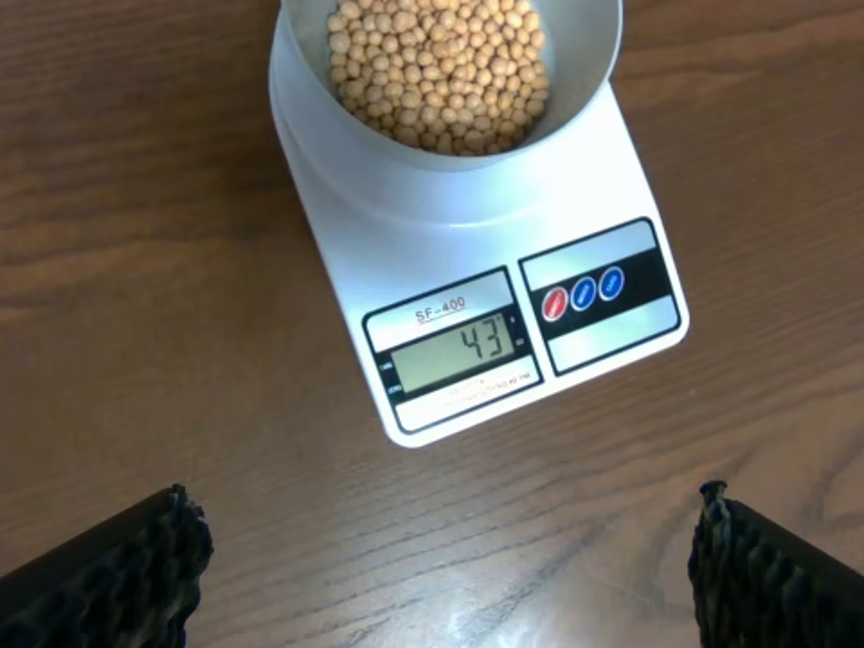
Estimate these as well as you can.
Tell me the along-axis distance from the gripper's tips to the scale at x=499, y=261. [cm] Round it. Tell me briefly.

I'd say 17 cm.

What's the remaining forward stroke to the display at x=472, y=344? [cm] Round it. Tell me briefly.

I'd say 16 cm.

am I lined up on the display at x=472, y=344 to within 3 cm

no

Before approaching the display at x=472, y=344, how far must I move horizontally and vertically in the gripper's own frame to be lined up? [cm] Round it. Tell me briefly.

Move the gripper 1 cm right and 5 cm down.

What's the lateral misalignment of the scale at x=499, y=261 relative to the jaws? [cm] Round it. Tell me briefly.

That's 2 cm right.

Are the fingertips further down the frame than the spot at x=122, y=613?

No.

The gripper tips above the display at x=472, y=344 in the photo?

No.

